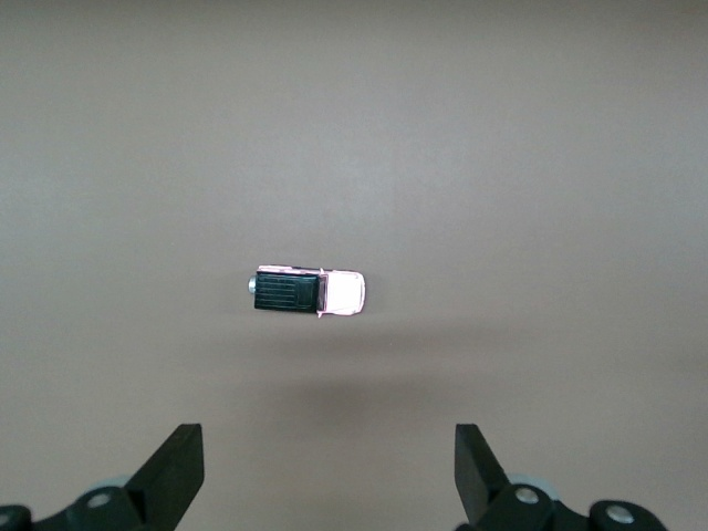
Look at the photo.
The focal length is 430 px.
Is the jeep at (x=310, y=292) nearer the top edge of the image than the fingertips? yes
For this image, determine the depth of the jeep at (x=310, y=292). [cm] 48.4 centimeters
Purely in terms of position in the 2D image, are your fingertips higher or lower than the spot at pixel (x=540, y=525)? higher
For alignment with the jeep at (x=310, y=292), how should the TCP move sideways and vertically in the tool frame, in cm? left: 4.3 centimeters, up: 0.9 centimeters
